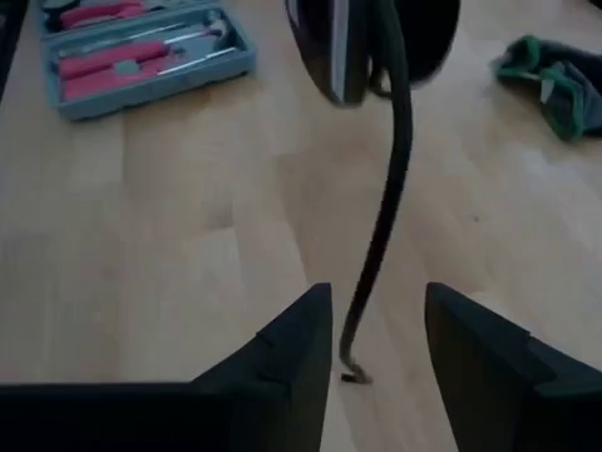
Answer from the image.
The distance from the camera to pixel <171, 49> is 46 cm.
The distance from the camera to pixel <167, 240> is 33 cm.
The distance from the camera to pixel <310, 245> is 32 cm.
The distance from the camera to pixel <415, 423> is 24 cm.
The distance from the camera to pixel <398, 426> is 24 cm.
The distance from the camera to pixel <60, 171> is 39 cm.
